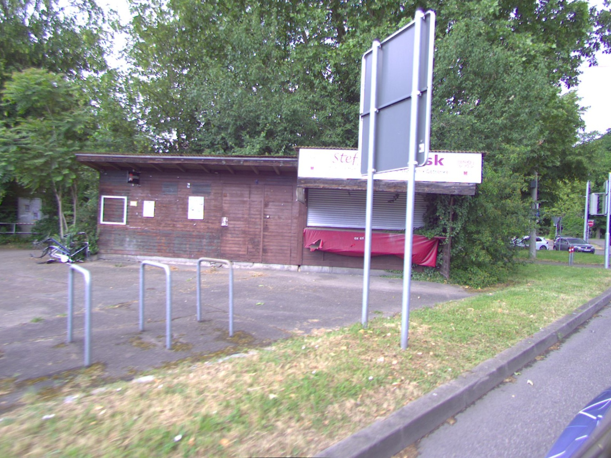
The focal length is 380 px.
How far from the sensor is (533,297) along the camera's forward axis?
7.54m

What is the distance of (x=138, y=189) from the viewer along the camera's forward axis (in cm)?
1036

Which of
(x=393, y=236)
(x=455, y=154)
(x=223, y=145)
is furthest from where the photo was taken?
(x=223, y=145)

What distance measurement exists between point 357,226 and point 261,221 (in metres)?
2.53

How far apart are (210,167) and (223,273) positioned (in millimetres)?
2849

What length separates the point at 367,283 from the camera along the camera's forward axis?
8.72 m

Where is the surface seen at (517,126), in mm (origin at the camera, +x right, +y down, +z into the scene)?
(6547, -3074, 12051)

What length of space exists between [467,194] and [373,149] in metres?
4.83

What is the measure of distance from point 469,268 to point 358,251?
2.81 m

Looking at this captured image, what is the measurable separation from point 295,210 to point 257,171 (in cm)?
141

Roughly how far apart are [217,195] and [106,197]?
326 cm

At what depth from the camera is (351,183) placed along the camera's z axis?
8.22 meters

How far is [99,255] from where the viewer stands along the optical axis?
10.5 m

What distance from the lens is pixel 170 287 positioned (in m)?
7.32

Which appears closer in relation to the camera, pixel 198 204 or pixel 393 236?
pixel 393 236

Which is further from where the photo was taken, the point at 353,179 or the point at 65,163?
the point at 65,163

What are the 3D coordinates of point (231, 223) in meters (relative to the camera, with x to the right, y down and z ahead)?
(-2.00, -0.14, 10.17)

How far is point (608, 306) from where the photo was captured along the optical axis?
26.6 feet

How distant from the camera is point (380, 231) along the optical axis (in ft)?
30.2

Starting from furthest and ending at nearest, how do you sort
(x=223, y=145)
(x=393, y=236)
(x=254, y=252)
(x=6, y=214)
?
1. (x=6, y=214)
2. (x=223, y=145)
3. (x=254, y=252)
4. (x=393, y=236)

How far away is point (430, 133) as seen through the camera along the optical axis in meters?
4.08

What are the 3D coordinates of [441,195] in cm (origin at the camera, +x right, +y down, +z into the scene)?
(299, -71, 852)

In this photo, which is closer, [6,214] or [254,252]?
[254,252]
